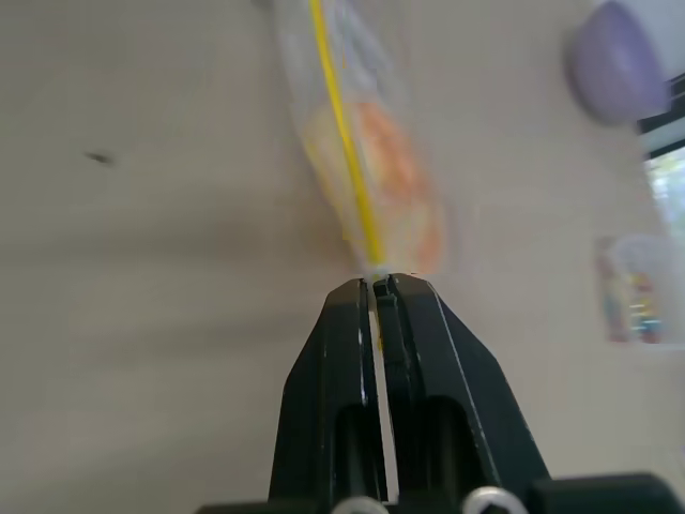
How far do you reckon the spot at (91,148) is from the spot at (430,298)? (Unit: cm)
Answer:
That's roughly 15.9 centimetres.
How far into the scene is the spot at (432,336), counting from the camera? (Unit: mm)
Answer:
It's about 69 millimetres away.
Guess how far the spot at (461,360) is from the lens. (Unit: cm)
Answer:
6.6 centimetres or so.
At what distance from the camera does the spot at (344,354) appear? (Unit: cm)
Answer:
The spot at (344,354) sits about 6.9 centimetres away.
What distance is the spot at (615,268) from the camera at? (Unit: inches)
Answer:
About 16.0 inches from the camera.
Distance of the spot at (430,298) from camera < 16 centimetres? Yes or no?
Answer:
yes
